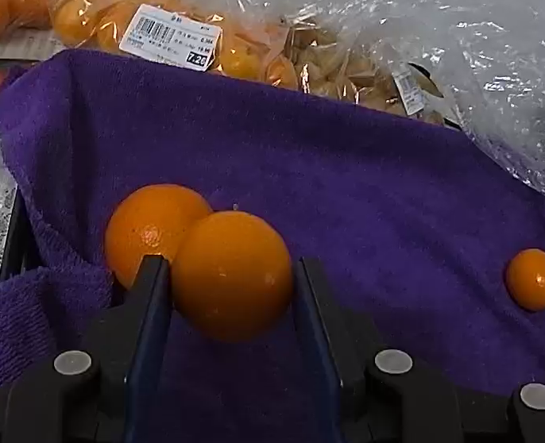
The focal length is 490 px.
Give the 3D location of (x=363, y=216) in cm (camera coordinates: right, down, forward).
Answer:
(5.0, -0.2, 26.4)

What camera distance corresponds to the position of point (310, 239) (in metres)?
0.235

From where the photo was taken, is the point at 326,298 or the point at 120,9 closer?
the point at 326,298

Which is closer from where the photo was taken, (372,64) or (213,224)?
(213,224)

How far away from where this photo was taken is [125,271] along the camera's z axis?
0.157 metres

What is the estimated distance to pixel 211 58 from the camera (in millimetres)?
287

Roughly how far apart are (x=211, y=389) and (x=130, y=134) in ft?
0.423

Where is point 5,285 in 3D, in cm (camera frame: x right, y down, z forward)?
(-7.4, 2.0, 12.2)

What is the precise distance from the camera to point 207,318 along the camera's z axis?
113mm

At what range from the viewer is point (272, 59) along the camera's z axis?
0.306 metres

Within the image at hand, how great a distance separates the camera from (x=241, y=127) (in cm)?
25.6

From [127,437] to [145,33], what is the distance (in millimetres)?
264

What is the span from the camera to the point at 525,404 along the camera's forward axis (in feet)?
0.236

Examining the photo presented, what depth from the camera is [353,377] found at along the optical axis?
80mm

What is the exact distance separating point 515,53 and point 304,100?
19.3 cm

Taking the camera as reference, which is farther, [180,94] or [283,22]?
[283,22]

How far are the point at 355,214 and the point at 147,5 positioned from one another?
184 millimetres

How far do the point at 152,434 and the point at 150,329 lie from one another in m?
0.071

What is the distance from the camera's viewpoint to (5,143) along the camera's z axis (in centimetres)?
16.2

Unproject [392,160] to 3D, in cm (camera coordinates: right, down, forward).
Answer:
(7.5, -3.6, 29.7)

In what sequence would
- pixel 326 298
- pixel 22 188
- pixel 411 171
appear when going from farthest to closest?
pixel 411 171, pixel 22 188, pixel 326 298

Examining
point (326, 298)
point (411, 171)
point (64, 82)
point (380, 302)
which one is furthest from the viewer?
point (411, 171)

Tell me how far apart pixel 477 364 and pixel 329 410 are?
0.545 ft
